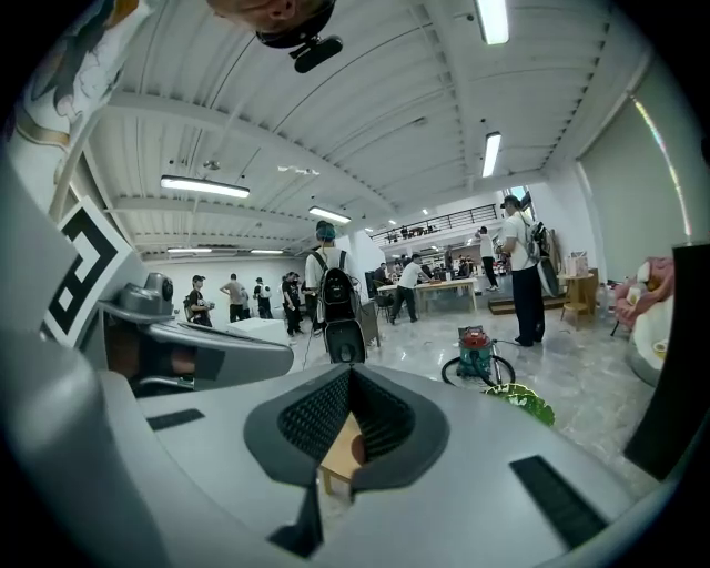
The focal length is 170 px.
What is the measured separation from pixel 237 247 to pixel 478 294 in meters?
7.033

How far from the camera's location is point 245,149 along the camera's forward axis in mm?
1514

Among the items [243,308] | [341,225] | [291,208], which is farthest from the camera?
[341,225]

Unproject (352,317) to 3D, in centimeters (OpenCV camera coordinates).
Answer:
(-2.0, 30.7, 139.9)

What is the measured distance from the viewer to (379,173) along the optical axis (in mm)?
2648

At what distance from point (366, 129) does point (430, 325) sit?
3354mm

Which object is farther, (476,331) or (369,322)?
(369,322)

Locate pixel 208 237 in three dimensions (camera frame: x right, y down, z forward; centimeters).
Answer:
(-404.7, -121.0, 366.6)

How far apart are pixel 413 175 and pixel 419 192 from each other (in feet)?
2.628

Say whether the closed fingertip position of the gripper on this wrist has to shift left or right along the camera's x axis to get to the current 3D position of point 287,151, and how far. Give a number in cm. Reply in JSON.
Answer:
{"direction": "left", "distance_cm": 81.0}

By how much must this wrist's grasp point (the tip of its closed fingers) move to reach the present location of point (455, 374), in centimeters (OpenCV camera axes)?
(104.4, 90.2, 133.2)

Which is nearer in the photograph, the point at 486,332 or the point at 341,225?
the point at 486,332

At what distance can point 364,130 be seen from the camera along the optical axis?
164.5 cm

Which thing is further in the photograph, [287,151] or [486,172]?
[486,172]

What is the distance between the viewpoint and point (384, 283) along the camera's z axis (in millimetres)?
5259

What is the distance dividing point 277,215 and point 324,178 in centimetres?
164.0

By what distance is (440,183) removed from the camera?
308.9 centimetres

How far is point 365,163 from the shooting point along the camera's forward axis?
7.651ft

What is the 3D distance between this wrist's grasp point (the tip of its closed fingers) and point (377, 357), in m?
2.364

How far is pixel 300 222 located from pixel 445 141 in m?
3.595

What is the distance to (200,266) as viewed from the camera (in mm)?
4054

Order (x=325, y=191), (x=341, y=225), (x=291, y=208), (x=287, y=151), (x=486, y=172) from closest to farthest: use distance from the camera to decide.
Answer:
(x=287, y=151) < (x=486, y=172) < (x=325, y=191) < (x=291, y=208) < (x=341, y=225)

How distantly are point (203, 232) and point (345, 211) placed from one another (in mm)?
3793

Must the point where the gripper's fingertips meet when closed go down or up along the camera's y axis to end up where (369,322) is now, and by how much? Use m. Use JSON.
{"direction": "down", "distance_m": 0.549}

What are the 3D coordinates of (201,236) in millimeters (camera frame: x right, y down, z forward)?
(-4116, -1207, 3478)

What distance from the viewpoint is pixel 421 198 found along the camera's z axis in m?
3.785

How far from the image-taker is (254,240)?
15.415 feet
